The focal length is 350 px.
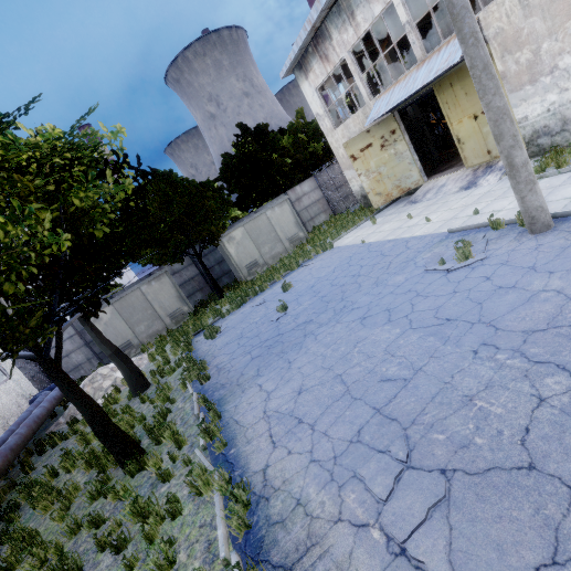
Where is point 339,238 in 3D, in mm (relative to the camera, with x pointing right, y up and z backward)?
(3029, 2615, -19547)

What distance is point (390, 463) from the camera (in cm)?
429

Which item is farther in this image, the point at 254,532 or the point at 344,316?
the point at 344,316

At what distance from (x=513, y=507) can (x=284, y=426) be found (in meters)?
3.84

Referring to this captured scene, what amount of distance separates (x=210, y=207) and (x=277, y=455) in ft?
55.7

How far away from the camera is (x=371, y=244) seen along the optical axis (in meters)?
14.7

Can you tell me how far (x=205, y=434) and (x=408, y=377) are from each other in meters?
4.22

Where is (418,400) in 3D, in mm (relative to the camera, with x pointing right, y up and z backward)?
(1944, -1683, -5059)

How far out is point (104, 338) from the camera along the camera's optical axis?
13032 mm

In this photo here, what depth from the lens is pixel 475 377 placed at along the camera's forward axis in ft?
15.9

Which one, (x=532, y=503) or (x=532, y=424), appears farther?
(x=532, y=424)

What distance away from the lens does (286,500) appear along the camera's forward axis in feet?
15.5

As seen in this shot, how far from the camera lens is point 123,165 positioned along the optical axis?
9.05 metres

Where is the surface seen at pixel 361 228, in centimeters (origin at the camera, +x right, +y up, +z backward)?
(415, 309, -1903)

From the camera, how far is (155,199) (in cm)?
2048

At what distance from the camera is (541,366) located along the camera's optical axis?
439 cm

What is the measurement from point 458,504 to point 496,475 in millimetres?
488

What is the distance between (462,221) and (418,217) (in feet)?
11.9

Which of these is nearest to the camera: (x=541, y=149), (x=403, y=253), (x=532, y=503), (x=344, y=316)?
(x=532, y=503)

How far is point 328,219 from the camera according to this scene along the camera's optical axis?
28.9 m

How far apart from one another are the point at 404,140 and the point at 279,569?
18738 mm

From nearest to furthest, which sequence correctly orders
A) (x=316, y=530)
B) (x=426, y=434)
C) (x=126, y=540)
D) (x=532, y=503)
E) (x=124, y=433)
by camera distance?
(x=532, y=503), (x=316, y=530), (x=426, y=434), (x=126, y=540), (x=124, y=433)

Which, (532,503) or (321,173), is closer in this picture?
(532,503)
